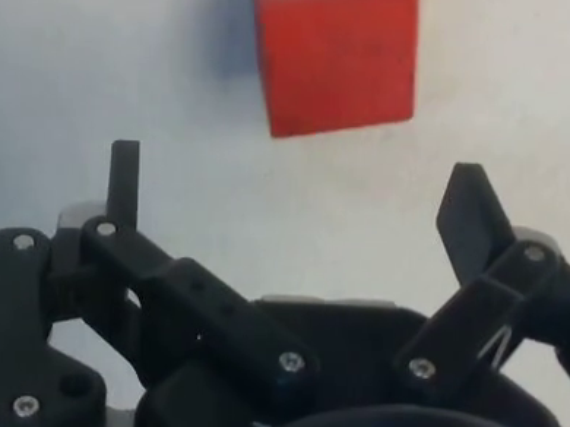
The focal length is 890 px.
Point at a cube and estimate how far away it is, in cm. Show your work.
Pixel: (332, 31)
Edges: (258, 41), (418, 23)
Apparent size = sqrt((418 - 258)**2 + (41 - 23)**2) = 161 px
Physical size ~ 5.1 cm
Depth = focal length * physical size / apparent size = 890 * 5.1 / 161 = 28.2 cm
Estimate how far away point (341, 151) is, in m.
0.380
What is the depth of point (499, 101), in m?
0.366
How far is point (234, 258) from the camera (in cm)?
41.6
